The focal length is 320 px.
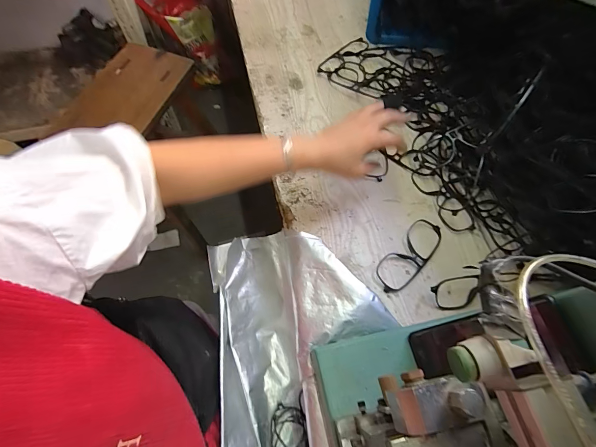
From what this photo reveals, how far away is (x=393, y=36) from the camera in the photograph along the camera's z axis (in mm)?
680

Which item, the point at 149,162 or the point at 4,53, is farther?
the point at 4,53

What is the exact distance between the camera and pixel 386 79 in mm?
642

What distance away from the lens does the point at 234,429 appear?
418 mm

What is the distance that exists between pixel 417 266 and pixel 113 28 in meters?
1.694

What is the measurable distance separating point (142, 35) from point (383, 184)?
1149 mm

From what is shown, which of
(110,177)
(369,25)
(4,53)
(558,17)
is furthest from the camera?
(4,53)

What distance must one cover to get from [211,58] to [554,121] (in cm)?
148.8

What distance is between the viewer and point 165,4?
1415 mm

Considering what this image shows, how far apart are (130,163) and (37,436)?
22.7 centimetres

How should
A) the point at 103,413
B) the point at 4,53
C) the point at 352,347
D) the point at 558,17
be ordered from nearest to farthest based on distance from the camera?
the point at 103,413 → the point at 352,347 → the point at 558,17 → the point at 4,53

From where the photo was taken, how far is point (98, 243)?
11.00 inches

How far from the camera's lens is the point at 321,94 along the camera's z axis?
25.06 inches

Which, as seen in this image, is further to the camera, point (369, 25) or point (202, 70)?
point (202, 70)

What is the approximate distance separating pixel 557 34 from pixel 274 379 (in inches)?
25.27

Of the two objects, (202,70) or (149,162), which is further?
(202,70)

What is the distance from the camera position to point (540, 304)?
280 mm

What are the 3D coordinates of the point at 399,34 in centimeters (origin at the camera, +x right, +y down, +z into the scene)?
(21.2, -39.4, 67.2)

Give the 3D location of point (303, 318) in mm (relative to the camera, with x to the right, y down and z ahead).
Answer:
(8, 129, 440)

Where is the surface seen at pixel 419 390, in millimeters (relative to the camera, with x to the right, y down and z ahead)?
(92, 126, 244)

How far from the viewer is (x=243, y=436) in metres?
0.423

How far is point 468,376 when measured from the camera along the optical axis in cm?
17.7

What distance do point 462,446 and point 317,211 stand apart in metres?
0.346
